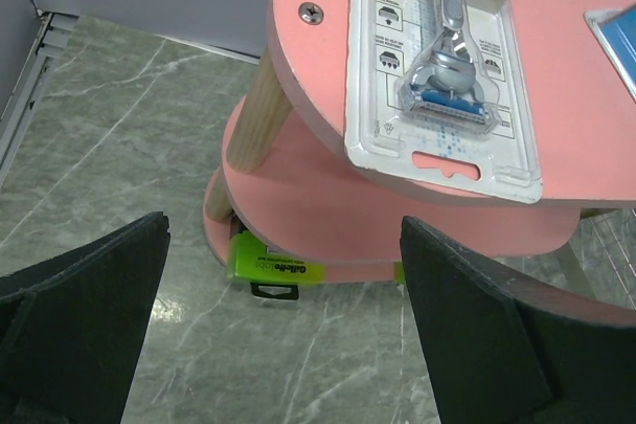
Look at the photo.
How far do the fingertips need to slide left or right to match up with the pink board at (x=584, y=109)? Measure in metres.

right by 0.168

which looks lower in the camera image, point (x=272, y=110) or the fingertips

the fingertips

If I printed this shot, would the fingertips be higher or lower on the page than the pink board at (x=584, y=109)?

lower

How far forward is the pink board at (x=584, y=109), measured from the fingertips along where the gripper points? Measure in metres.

0.099

